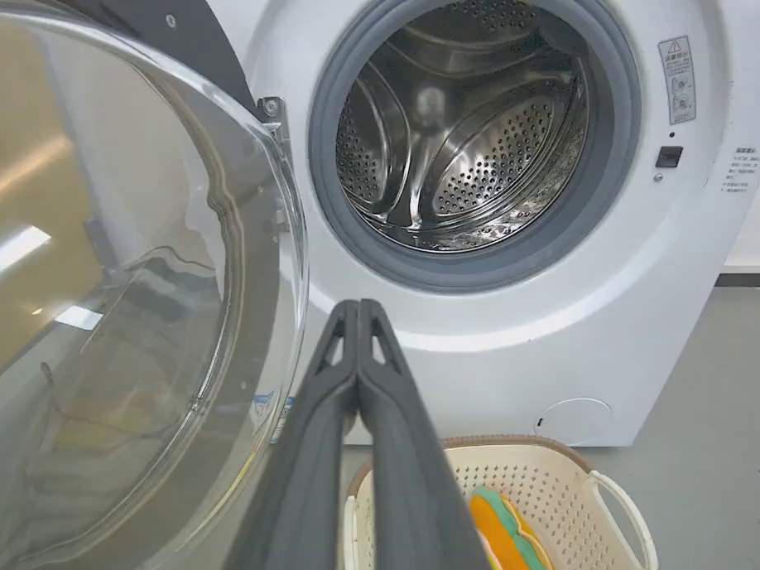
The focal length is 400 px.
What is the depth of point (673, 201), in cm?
43.0
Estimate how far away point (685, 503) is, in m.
0.577
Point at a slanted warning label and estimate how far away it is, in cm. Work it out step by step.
Position in the image: (677, 60)
Opposite edges: (673, 39), (685, 121)
Apparent size = sqrt((685 - 673)^2 + (121 - 39)^2) = 83 px
Real size: about 7.9 cm
Depth = focal length * real size / apparent size = 400 * 7.9 / 83 = 38.1 cm
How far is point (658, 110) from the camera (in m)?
0.384
